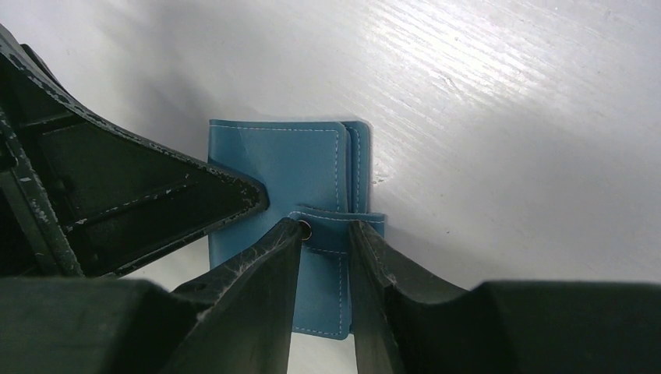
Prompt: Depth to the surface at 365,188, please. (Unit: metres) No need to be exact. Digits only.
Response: 0.15

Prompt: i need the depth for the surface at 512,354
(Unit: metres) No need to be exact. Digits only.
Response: 0.03

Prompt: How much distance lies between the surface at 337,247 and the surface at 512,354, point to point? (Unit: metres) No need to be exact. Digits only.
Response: 0.13

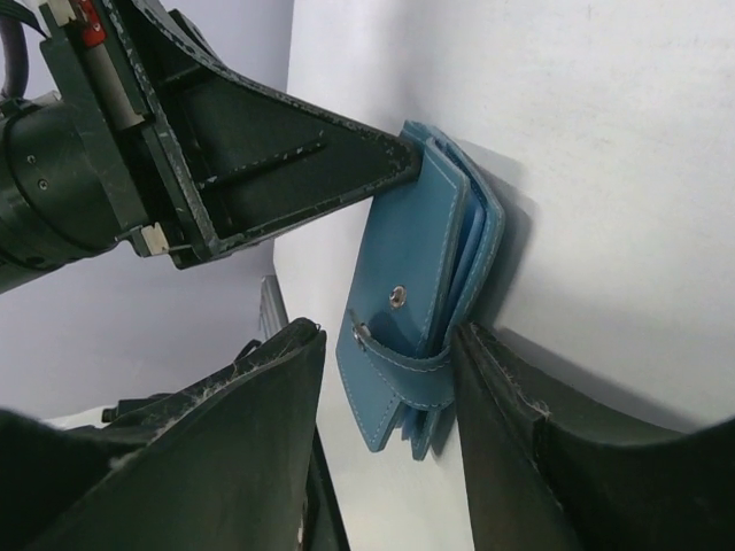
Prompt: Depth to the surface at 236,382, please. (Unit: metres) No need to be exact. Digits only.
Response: 0.09

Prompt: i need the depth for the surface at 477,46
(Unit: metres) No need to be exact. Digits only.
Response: 0.16

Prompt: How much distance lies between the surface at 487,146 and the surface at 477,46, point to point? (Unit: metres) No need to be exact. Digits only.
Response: 0.04

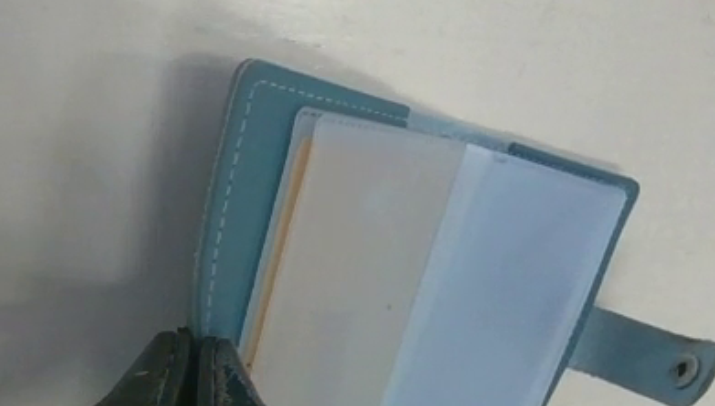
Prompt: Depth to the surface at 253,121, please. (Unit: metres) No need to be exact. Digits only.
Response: 0.14

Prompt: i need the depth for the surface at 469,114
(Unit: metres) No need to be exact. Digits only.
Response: 0.21

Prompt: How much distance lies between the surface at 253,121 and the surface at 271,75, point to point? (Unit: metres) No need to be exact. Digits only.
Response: 0.01

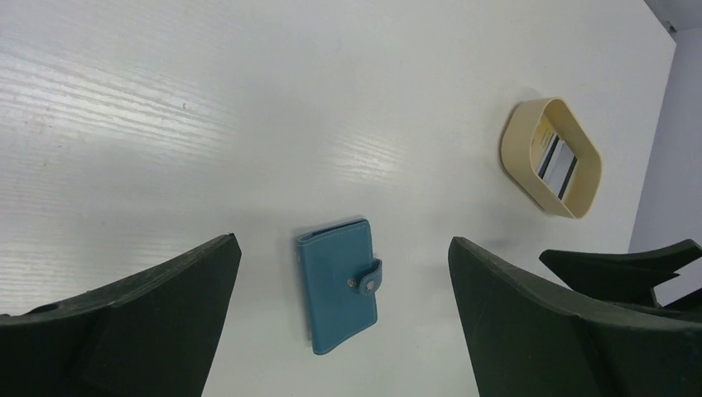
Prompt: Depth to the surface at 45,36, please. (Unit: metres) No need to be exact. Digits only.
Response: 0.20

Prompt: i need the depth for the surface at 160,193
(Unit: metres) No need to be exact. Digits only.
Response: 0.24

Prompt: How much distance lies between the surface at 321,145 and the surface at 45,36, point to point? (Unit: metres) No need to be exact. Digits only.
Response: 0.19

